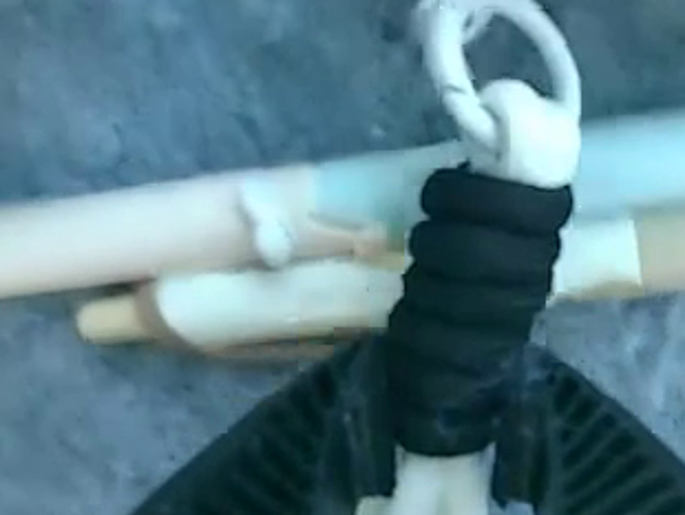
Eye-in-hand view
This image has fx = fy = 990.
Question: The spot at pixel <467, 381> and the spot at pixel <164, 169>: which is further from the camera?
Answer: The spot at pixel <164, 169>.

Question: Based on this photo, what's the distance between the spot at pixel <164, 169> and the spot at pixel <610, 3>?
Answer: 0.06 meters.

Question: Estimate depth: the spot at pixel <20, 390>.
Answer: 0.15 meters.

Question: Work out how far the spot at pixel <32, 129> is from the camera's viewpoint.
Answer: 0.14 meters.

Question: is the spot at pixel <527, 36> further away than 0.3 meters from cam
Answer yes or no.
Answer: No.

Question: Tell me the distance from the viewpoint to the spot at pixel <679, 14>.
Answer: 0.12 meters.

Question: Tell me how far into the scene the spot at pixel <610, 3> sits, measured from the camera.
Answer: 0.12 meters.

